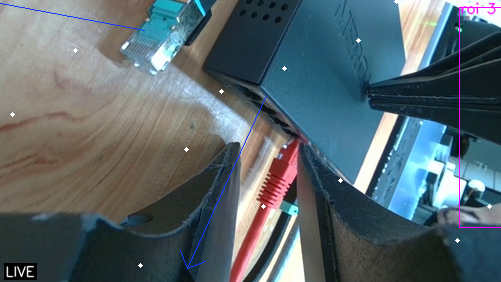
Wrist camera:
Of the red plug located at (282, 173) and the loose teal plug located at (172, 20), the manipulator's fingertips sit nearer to the red plug.
